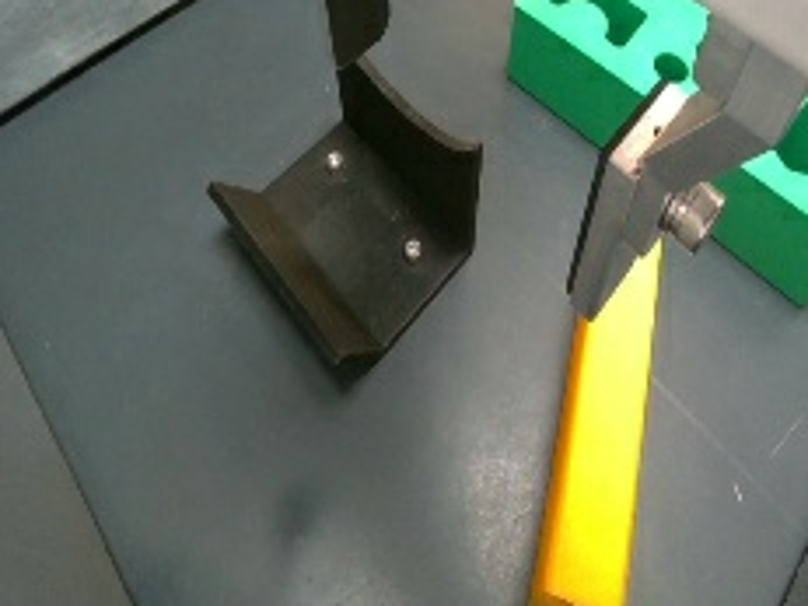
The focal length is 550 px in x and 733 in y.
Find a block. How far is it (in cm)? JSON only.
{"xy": [578, 583], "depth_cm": 21.7}
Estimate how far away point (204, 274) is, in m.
0.336
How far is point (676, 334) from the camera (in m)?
0.322
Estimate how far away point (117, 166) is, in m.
0.371
